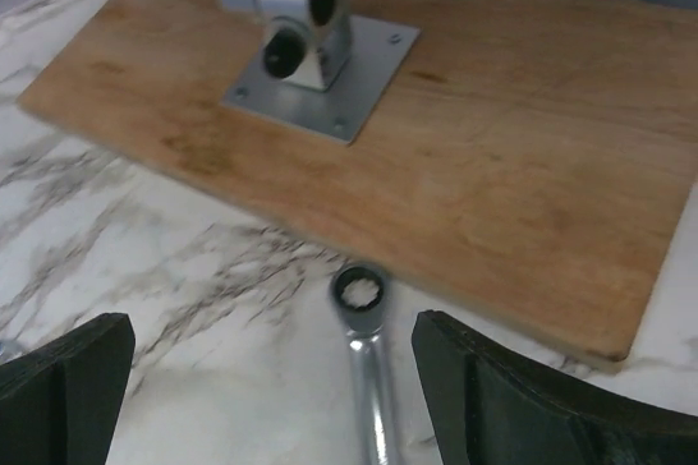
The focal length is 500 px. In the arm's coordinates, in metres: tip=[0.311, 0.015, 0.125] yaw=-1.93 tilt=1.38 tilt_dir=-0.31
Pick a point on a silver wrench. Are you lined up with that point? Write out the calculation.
Silver wrench: pixel (361, 288)
Where the gripper would land, going straight down: (334, 408)
Gap right in the picture ≈ 0.018 m
Gap up in the picture ≈ 0.060 m
Picture right, in the arm's axes = (cos(yaw), sin(yaw)) = (cos(-1.93), sin(-1.93)) = (-0.352, -0.936)
Picture up, in the arm's axes = (-sin(yaw), cos(yaw)) = (0.936, -0.352)
Move = gap right × picture right + gap up × picture up = 0.018 × (-0.352, -0.936) + 0.060 × (0.936, -0.352) = (0.050, -0.038) m
New position = tip + move = (0.311, 0.015) + (0.050, -0.038) = (0.361, -0.023) m
Length of the move = √(0.050² + (-0.038)²) = 0.063 m
Lined up (within 0.02 m)? 0.063 ≥ 0.02, so no
